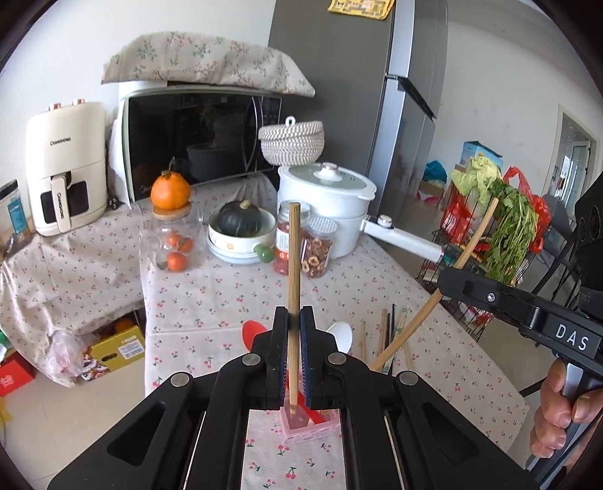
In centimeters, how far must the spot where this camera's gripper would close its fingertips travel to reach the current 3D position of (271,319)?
27.2

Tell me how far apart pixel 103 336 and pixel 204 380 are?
0.644 metres

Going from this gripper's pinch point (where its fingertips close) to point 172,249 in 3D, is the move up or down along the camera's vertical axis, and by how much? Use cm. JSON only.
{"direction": "up", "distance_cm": 4.6}

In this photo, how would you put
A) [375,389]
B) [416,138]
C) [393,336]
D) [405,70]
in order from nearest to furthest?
[375,389] < [393,336] < [405,70] < [416,138]

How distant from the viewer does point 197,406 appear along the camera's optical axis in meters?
0.061

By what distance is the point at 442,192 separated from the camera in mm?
2242

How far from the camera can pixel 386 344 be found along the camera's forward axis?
14.33 inches

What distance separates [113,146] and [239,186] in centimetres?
41.5

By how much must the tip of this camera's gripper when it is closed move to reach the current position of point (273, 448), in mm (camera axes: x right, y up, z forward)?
(-26, -203, 78)

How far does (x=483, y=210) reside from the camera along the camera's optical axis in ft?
1.376

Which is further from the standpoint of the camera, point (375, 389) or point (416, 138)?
point (416, 138)

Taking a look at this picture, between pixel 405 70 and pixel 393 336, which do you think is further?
pixel 405 70

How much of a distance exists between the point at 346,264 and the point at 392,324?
0.195 metres

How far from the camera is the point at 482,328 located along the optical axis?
477 mm

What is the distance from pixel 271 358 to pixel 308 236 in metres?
0.377

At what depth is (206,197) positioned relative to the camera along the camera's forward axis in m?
0.622

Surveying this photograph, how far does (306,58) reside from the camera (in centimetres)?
63.8

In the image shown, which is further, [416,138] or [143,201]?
[416,138]

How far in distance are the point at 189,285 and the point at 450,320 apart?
561 millimetres

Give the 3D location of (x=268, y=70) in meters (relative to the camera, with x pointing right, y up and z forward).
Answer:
(-0.071, 0.493, 0.473)

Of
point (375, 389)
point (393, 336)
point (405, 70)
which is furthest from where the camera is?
point (405, 70)

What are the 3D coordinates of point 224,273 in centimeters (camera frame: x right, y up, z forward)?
(-14.7, -3.9, 46.5)

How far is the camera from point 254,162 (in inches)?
25.64

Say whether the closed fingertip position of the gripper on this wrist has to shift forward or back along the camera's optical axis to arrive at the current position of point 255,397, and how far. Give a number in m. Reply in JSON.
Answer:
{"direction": "back", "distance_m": 0.064}

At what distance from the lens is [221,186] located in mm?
654

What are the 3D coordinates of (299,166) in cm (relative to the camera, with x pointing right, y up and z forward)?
(1.3, 22.9, 57.1)

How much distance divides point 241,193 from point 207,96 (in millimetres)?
339
